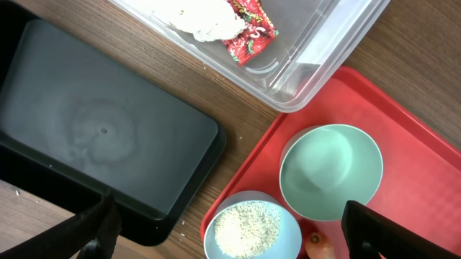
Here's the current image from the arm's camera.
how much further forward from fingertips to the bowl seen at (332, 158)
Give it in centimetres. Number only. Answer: 19.1
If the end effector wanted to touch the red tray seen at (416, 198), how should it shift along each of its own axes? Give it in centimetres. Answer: right by 26.6, down by 16.2, forward by 18.4
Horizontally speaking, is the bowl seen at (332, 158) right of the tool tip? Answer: Yep
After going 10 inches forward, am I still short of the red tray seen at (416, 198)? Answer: Nope
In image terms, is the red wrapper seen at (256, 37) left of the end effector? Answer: Nope
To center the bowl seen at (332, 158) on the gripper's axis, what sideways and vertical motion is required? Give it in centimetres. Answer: right by 13.5, down by 9.8
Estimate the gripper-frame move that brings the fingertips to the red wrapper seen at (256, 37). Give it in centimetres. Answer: right by 2.8, up by 5.2, forward by 19.8
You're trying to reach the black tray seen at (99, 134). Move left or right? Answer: left
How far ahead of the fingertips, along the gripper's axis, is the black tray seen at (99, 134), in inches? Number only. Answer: 7.5
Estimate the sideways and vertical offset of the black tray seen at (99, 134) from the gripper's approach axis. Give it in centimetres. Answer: left by 16.5, down by 6.1
